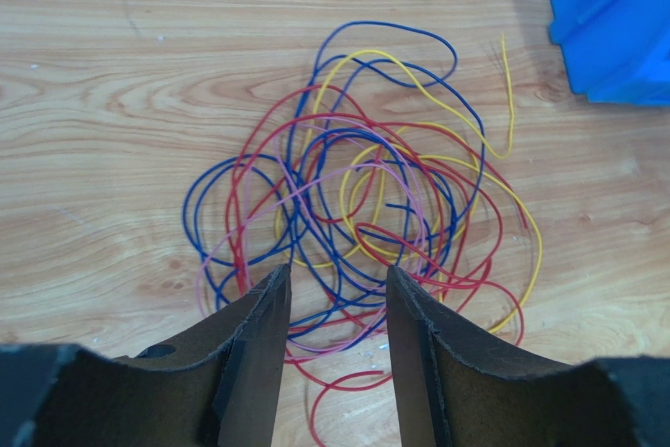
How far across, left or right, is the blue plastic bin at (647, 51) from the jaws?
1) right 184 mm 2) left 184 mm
1) right 184 mm
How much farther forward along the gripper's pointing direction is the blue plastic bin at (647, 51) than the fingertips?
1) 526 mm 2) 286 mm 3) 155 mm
3) 155 mm
